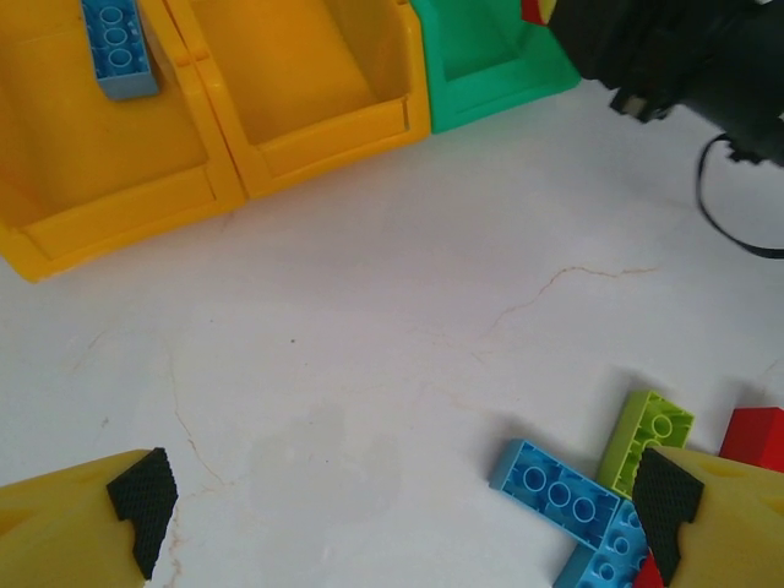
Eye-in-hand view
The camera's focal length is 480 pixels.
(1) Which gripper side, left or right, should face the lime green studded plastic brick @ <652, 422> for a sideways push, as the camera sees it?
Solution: right
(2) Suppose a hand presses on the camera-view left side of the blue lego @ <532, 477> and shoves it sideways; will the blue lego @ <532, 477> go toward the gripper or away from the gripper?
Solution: away from the gripper
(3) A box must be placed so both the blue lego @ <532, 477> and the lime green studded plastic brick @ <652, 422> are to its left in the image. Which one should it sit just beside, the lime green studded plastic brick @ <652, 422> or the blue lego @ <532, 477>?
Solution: the lime green studded plastic brick
